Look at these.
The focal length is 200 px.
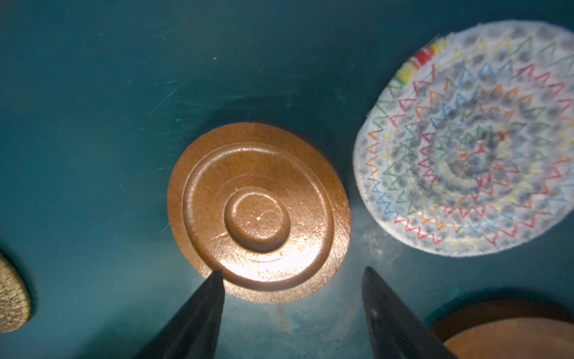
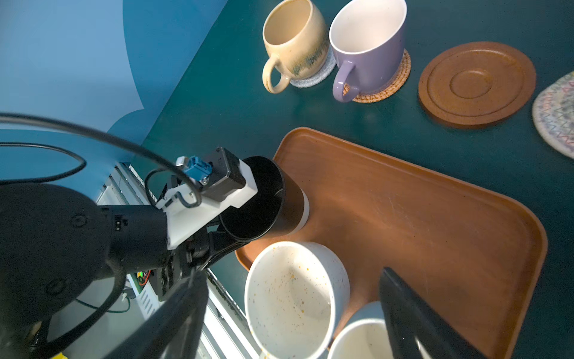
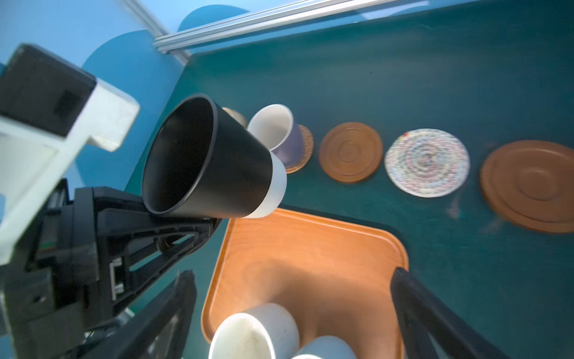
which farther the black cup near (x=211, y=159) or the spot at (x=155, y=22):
The spot at (x=155, y=22).
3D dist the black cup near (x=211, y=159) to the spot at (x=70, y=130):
2.6 in.
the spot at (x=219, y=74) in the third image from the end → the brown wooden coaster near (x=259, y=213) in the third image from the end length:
3.0 in.
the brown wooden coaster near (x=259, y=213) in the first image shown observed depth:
4.9 in.
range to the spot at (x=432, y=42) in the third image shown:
15.1 in.
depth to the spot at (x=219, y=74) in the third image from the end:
4.3 in.
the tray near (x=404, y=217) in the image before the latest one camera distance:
9.5 in.
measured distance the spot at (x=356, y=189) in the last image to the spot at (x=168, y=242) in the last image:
11.0 in.
